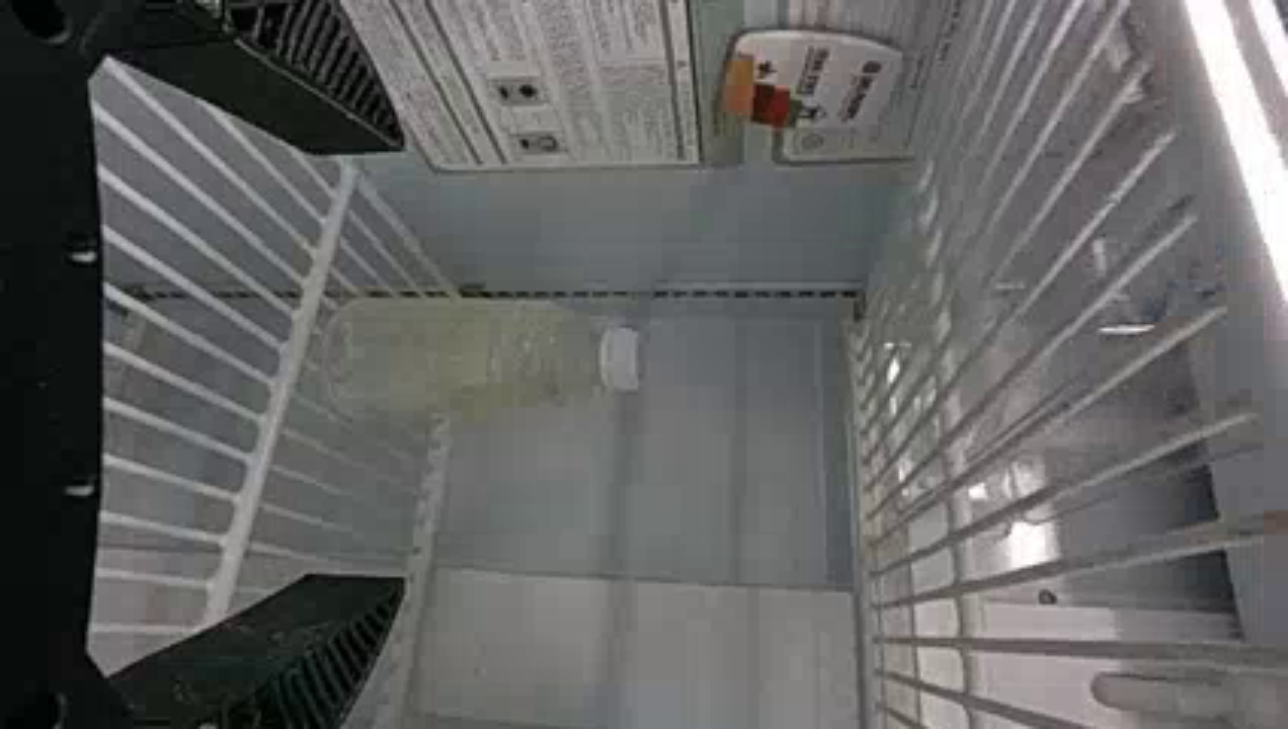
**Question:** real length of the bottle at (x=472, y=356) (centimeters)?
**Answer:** close to 15.3 centimeters

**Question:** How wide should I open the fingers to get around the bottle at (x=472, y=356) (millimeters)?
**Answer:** 54 millimeters, roughly.

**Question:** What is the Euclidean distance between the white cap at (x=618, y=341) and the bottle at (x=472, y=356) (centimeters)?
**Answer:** 6.9 centimeters

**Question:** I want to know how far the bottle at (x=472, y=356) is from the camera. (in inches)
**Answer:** I'd estimate 12.2 inches.

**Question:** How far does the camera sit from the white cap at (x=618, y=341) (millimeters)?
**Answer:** It's roughly 315 millimeters from the lens.

